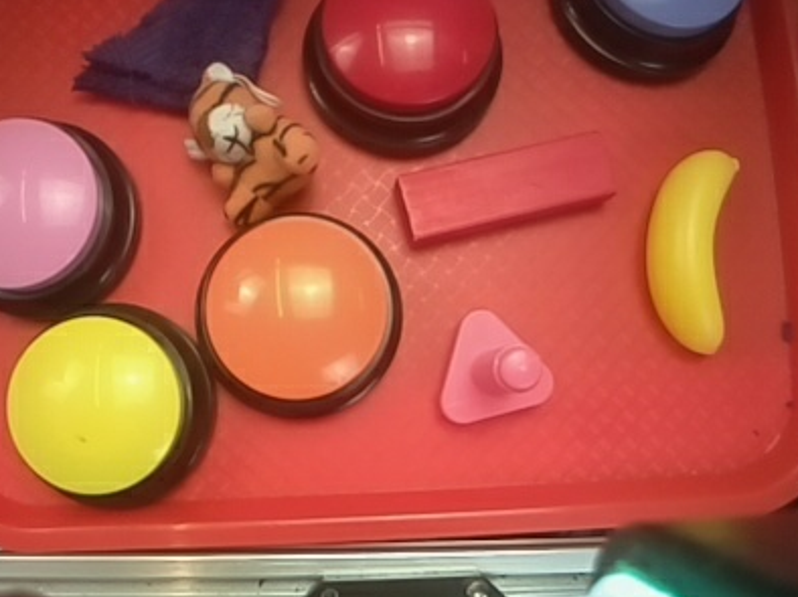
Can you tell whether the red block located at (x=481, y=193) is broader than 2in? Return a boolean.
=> False
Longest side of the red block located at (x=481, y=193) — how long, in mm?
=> About 91mm.
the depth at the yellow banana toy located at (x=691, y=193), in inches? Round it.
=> About 11in.
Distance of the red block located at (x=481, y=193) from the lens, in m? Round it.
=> About 0.28m.
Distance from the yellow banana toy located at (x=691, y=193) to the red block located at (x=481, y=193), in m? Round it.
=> About 0.09m.
